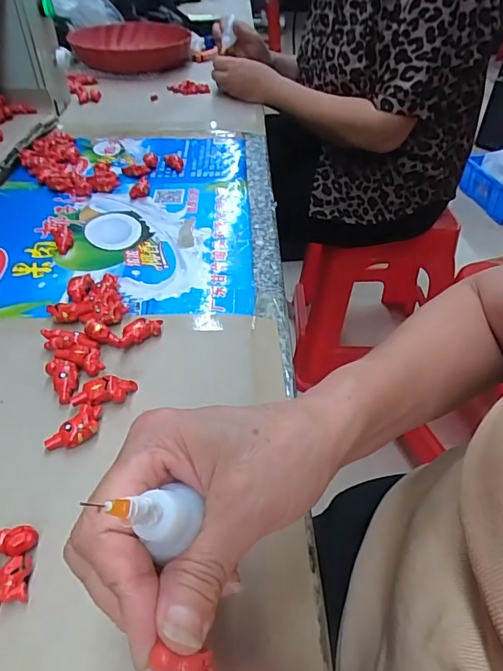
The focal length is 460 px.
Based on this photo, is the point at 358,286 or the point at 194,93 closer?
the point at 194,93

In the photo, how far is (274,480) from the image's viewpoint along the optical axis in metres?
0.17

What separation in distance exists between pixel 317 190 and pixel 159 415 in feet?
2.61

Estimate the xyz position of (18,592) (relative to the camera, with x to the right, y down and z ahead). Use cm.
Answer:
(-11.2, 12.3, 22.3)

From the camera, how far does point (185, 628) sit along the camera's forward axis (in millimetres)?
145

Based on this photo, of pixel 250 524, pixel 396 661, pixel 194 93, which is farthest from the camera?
pixel 194 93

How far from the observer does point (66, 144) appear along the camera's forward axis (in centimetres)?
61.8

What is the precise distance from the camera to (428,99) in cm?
71.2

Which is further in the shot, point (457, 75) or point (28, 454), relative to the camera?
point (457, 75)

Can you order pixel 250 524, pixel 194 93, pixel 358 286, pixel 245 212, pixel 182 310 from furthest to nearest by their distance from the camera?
pixel 358 286 > pixel 194 93 > pixel 245 212 > pixel 182 310 > pixel 250 524

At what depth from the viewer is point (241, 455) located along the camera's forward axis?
0.17m

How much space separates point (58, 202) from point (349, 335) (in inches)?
47.24

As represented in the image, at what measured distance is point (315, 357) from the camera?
121.4 cm

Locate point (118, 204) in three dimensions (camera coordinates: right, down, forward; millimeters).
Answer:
(-150, -148, 524)

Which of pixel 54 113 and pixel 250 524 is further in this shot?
pixel 54 113

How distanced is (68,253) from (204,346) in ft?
0.61

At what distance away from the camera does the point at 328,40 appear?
31.54 inches

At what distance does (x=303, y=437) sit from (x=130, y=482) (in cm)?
7.0

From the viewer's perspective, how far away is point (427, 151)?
2.719 ft

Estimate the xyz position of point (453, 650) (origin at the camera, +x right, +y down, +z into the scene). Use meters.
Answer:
(0.095, 0.149, 0.219)

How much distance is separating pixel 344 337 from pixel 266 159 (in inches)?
40.36

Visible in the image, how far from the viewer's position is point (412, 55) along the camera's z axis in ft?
2.24

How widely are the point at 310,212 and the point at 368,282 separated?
26.01 inches
